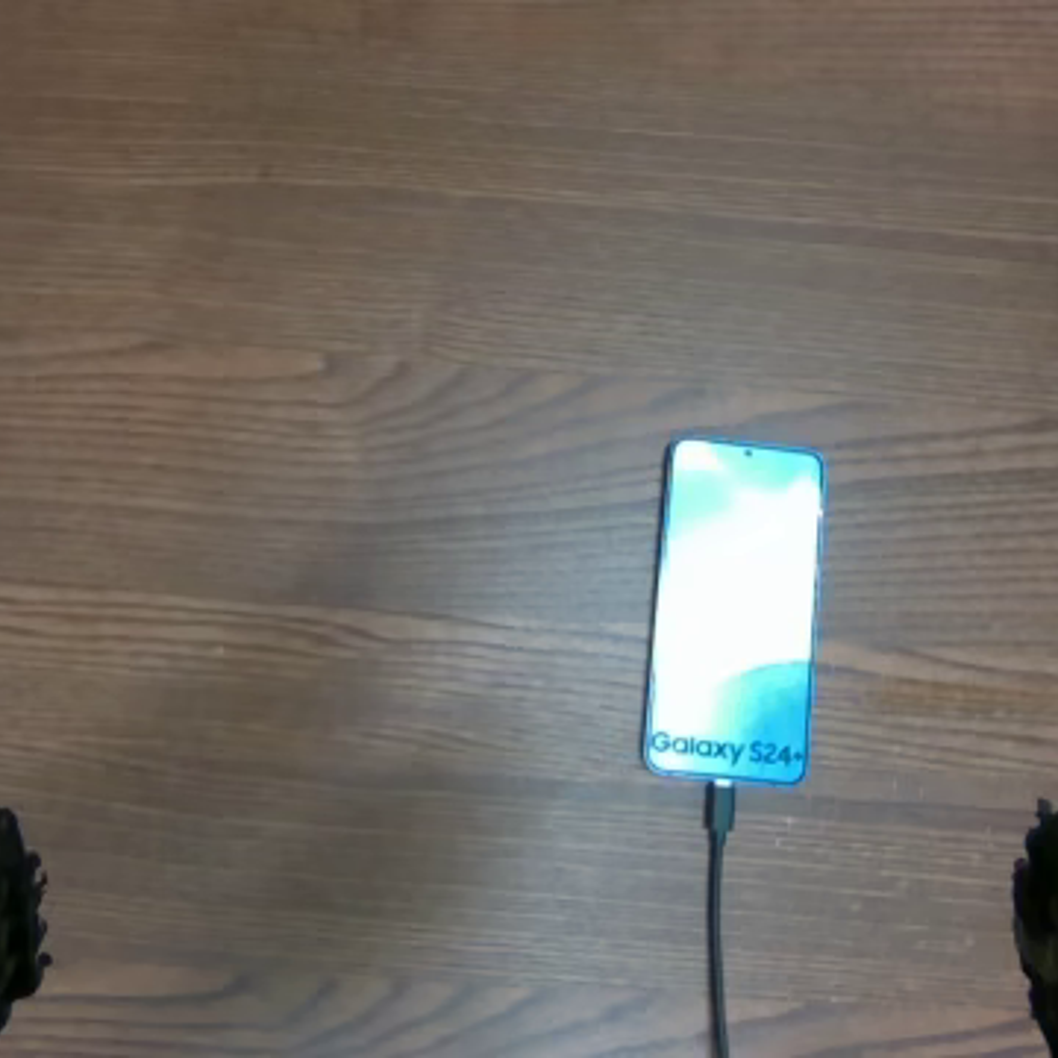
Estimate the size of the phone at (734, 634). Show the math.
Real size ~ 15.6 cm
Edges: (724, 778), (748, 444)
Size in the image = sqrt((748 - 724)**2 + (778 - 444)**2) = 335 px
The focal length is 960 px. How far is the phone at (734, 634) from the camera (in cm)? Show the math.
Depth = focal length * real size / size in the image = 960 * 15.6 / 335 = 44.7 cm
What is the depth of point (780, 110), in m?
0.49
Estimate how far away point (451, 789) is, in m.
0.43
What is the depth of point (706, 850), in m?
0.44
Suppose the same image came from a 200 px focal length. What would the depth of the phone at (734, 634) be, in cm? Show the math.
Depth = focal length * real size / size in the image = 200 * 15.6 / 335 = 9.3 cm
